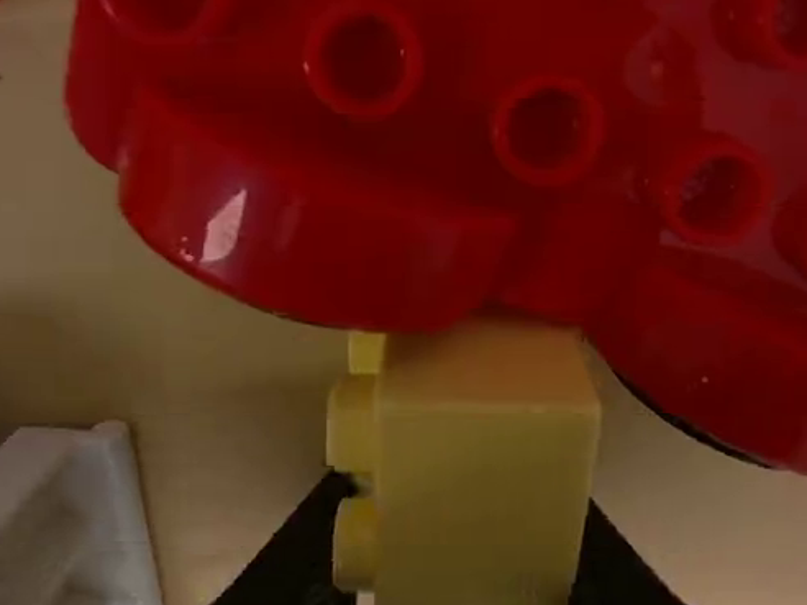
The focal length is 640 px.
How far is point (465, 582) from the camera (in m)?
0.064
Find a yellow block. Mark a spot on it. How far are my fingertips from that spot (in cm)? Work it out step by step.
Where the fingertips would meet: at (443, 494), depth ≈ 9.5 cm
Yellow block: at (471, 435), depth ≈ 6.0 cm
Forward = object depth - fingertip depth = 6.0 - 9.5 = -3.5 cm
Right of the fingertips ≈ 0.2 cm
Down from the fingertips ≈ -1.8 cm
Distance = √(forward² + right² + down²) = √((-3.5)² + 0.2² + (-1.8)²) = 3.9 cm
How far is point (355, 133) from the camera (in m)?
0.051
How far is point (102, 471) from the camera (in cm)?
8.8
